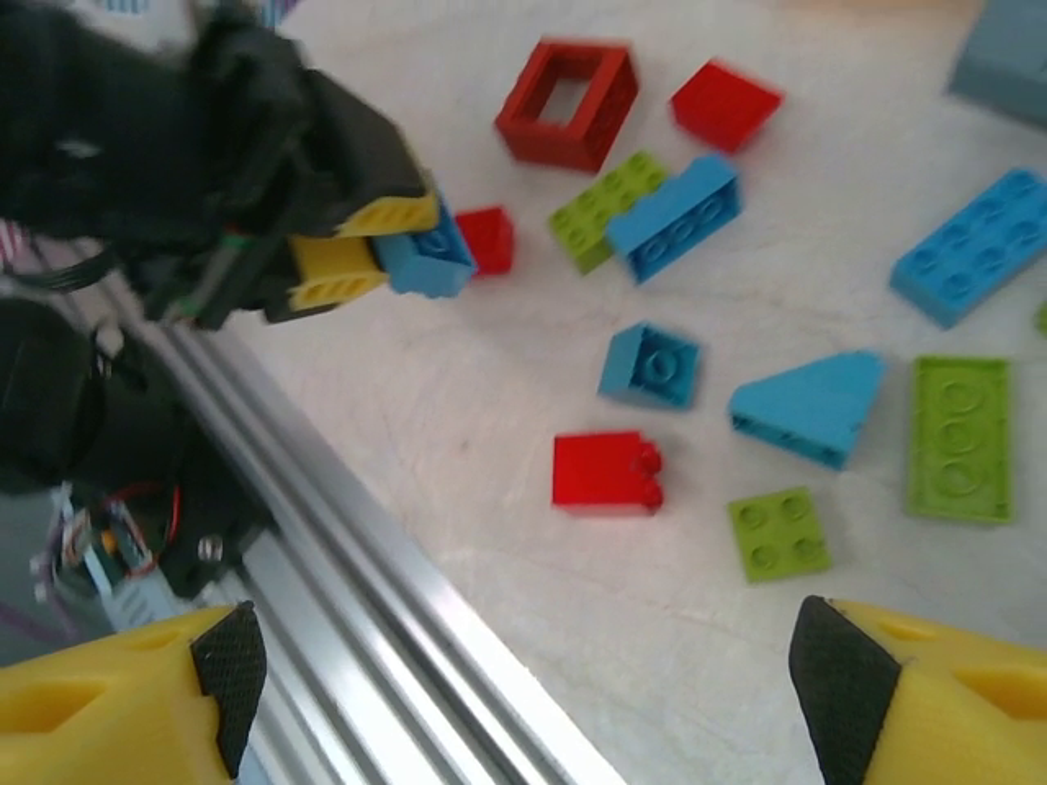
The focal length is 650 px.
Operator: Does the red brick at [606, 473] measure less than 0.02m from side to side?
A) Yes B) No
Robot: B
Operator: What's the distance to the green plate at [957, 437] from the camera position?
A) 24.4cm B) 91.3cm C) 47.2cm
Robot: A
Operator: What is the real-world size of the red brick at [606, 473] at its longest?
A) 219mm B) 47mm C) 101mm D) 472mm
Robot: B
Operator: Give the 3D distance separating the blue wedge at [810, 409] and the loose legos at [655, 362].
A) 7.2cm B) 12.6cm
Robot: A
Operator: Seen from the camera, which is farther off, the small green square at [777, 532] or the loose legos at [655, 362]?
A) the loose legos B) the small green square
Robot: A
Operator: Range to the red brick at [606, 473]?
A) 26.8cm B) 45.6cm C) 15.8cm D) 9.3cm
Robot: A
